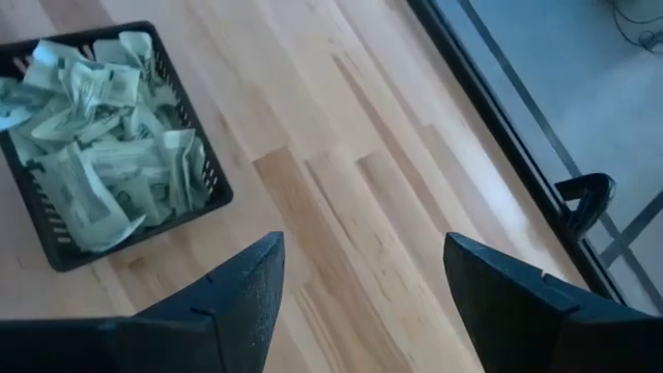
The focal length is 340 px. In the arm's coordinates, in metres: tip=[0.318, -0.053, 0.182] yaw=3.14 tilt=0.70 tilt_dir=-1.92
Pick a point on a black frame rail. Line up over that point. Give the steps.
Black frame rail: at (518, 156)
Going straight down, the gripper lands at: (285, 272)
Error right in the picture: about 0.275 m
Error up in the picture: about 0.137 m
Picture right, in the arm's axes = (cos(yaw), sin(yaw)) = (cos(3.14), sin(3.14)) = (-1.000, 0.002)
Picture up, in the arm's axes = (-sin(yaw), cos(yaw)) = (-0.002, -1.000)
Move = error right * picture right + error up * picture up = 0.275 * (-1.000, 0.002) + 0.137 * (-0.002, -1.000) = (-0.275, -0.136) m
New position = tip + move = (0.318, -0.053) + (-0.275, -0.136) = (0.043, -0.189) m
Length of the move = sqrt((-0.275)^2 + (-0.136)^2) = 0.307 m
Lined up already (within 0.02 m)? 0.307 >= 0.02, so no
